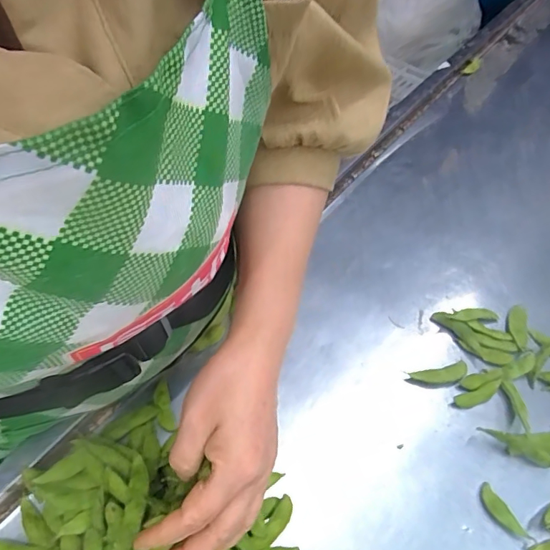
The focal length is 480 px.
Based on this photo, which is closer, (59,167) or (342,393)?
(59,167)

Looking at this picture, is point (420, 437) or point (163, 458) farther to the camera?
point (420, 437)

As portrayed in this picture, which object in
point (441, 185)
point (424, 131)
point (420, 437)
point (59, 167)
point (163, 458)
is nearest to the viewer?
point (59, 167)

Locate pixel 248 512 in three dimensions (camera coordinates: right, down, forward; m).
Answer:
(-0.016, 0.144, 0.285)

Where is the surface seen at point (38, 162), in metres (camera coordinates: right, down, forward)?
(-0.066, -0.031, 0.131)

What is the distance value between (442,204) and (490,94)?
0.885 feet

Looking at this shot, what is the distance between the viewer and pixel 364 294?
0.508 metres

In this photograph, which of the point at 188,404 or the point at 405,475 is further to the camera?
the point at 405,475

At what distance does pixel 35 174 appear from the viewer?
133mm

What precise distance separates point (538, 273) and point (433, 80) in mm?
330

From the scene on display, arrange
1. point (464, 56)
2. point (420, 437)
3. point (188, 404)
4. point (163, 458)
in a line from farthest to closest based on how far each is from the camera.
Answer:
1. point (464, 56)
2. point (420, 437)
3. point (163, 458)
4. point (188, 404)

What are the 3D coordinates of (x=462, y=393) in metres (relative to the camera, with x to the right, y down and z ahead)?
(0.170, 0.108, 0.447)

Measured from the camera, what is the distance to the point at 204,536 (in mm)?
275

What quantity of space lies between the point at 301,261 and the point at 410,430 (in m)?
0.206

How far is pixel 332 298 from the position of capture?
0.501m

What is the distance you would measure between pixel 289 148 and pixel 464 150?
1.426 feet

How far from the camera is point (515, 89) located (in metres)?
0.772

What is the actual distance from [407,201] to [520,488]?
0.331 metres

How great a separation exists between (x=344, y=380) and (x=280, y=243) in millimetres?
190

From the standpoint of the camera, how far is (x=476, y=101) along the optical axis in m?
0.739

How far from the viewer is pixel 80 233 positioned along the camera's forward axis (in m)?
0.158

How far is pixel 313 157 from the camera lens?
12.70 inches

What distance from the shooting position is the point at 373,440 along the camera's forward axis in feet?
1.366
